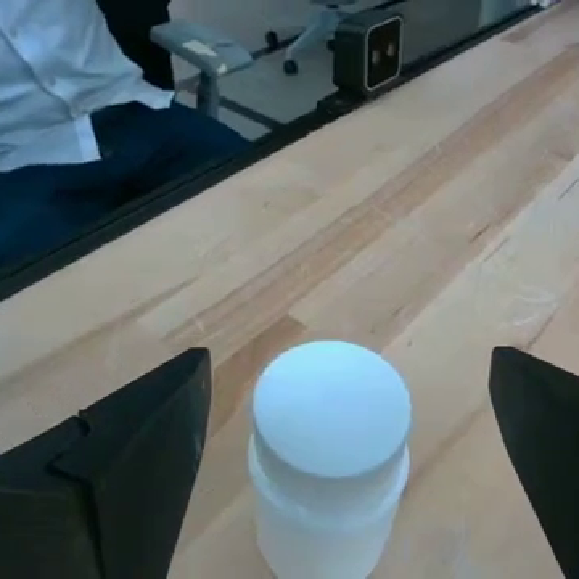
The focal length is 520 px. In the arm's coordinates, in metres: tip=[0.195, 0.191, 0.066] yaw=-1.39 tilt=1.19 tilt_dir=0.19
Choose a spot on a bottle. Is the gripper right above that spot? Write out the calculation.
Bottle: at (328, 452)
Spot straight below the gripper: (362, 398)
Gap right in the picture: about -0.007 m
Gap up in the picture: about -0.013 m
Picture right, in the arm's axes = (cos(yaw), sin(yaw)) = (cos(-1.39), sin(-1.39)) = (0.180, -0.984)
Picture up, in the arm's axes = (-sin(yaw), cos(yaw)) = (0.984, 0.180)
Move = gap right * picture right + gap up * picture up = -0.007 * (0.180, -0.984) + (-0.013) * (0.984, 0.180) = (-0.014, 0.005) m
New position = tip + move = (0.195, 0.191) + (-0.014, 0.005) = (0.181, 0.196) m
Length of the move = sqrt((-0.014)^2 + 0.005^2) = 0.015 m
Lined up (within 0.02 m)? 0.015 < 0.02, so yes
